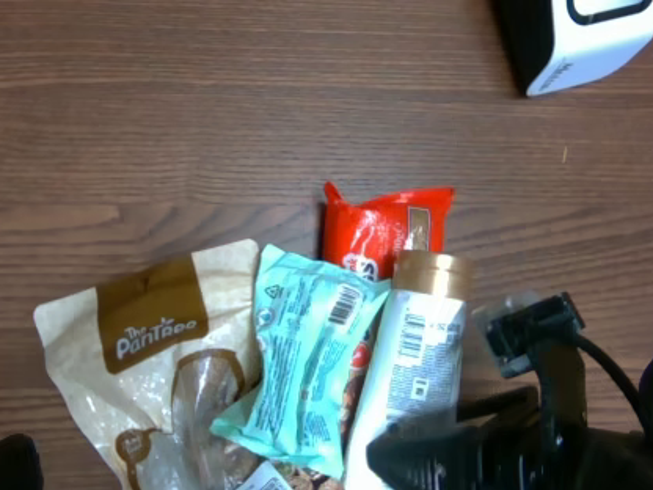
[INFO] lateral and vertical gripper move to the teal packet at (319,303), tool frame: Right: 1.0 centimeters, down: 7.6 centimeters.
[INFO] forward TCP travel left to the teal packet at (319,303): 20.5 centimeters.
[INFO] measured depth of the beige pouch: 31.8 centimeters.
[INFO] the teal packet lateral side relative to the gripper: Right.
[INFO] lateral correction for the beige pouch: Left: 9.6 centimeters.
